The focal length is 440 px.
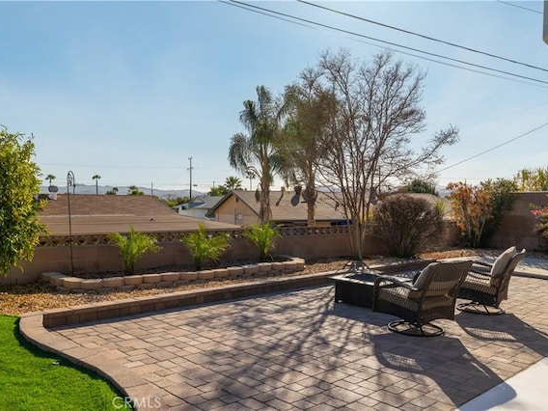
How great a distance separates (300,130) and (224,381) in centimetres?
875

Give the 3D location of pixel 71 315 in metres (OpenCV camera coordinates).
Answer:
(-2.80, 1.53, 6.07)

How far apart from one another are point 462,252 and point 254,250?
7.66m

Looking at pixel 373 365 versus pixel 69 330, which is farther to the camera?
pixel 69 330

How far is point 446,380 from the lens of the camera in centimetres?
422

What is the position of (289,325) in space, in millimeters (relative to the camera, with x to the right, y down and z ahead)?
(222, 1675, 6118)

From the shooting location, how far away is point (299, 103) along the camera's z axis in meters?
12.2

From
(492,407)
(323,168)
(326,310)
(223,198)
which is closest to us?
(492,407)

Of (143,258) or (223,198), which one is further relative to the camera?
(223,198)

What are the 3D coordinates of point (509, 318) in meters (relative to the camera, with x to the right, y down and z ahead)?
(3.59, 1.72, 6.68)

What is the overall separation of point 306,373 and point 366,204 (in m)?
8.71

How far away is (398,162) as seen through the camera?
1216cm

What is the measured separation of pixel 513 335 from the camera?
19.0ft

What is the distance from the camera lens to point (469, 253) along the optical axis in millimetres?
14412

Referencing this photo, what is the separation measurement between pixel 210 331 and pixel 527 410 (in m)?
3.66

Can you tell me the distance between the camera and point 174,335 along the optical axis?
562 centimetres

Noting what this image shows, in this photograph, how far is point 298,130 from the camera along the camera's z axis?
480 inches

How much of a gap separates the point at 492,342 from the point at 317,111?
7.34 metres

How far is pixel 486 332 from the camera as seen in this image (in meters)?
5.94

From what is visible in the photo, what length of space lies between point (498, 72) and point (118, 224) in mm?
12867

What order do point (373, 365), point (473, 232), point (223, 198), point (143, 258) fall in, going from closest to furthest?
point (373, 365), point (143, 258), point (473, 232), point (223, 198)

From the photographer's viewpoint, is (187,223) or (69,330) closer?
(69,330)

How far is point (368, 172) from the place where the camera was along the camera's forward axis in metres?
12.0
